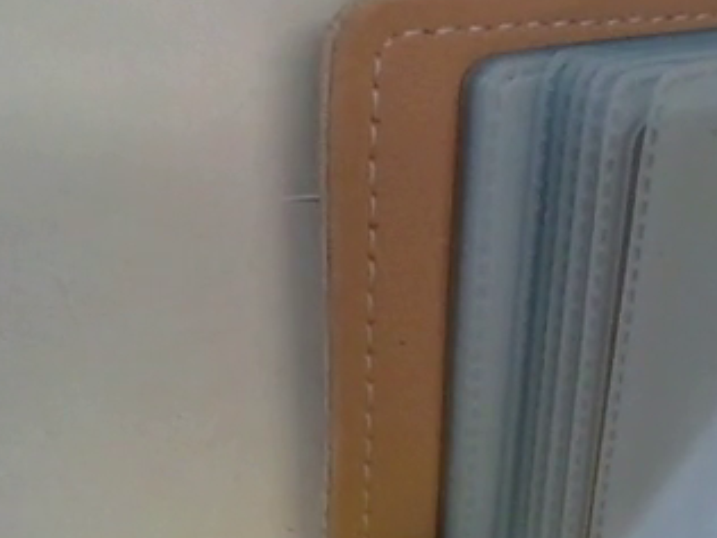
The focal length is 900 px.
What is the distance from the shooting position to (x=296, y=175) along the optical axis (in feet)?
0.245

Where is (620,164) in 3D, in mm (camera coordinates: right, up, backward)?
(21, 8, -71)

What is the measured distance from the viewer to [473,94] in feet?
0.227

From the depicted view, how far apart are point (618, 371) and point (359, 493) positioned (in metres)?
0.026

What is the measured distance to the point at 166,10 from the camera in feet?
0.215

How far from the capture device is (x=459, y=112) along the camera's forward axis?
0.071 metres

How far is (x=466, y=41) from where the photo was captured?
0.229ft

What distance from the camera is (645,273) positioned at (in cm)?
7.7

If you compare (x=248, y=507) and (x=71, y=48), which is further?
(x=248, y=507)

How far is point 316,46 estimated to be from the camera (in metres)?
0.072

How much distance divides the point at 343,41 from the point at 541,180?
20 millimetres

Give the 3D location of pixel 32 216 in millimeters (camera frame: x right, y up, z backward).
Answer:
(-23, 4, -66)

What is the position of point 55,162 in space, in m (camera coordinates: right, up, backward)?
(-0.022, 0.008, -0.066)

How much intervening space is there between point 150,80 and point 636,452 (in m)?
0.056

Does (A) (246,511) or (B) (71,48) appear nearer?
(B) (71,48)

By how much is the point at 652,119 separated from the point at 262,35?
0.104 feet

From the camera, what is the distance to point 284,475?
0.085m

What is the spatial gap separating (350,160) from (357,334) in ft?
0.049

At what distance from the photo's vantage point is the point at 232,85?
70 mm
